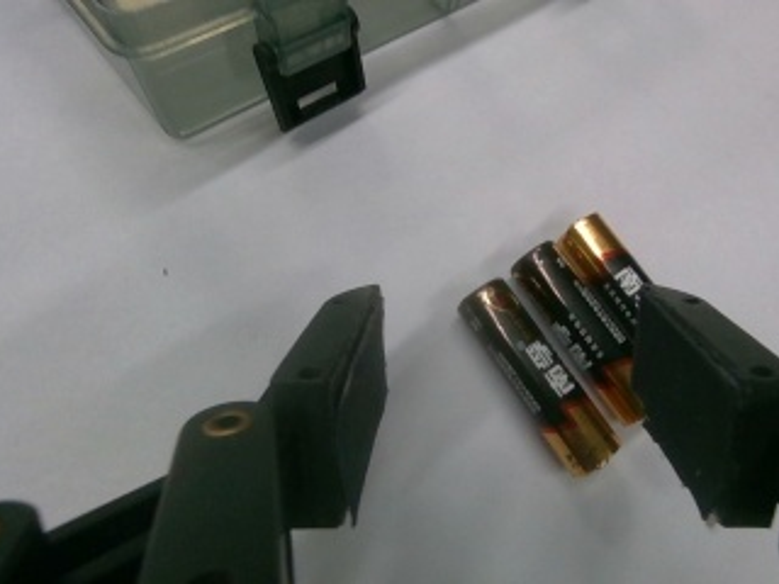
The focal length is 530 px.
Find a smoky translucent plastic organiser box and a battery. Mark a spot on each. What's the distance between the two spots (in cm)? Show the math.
Smoky translucent plastic organiser box: pixel (176, 42), depth ≈ 10.9 cm
Battery: pixel (580, 439), depth ≈ 12.3 cm
Difference across the image ≈ 12.3 cm
Depth difference = 12.3 - 10.9 = 1.4 cm
Distance = √(difference across the image² + depth difference²) = √(12.3² + 1.4²) = 12.4 cm
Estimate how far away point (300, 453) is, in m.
0.068
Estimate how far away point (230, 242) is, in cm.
13.4
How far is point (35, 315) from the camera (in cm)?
11.9
